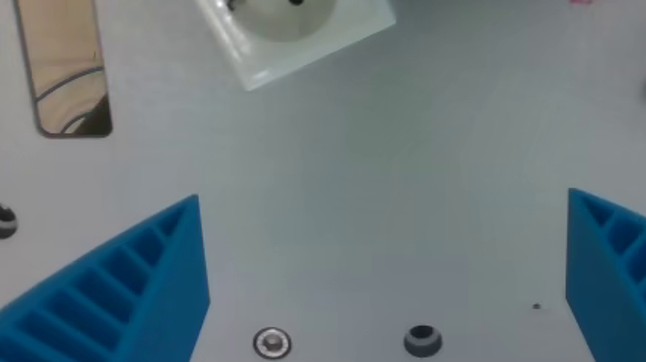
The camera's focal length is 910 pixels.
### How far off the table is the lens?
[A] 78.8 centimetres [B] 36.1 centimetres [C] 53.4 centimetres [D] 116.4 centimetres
[B] 36.1 centimetres

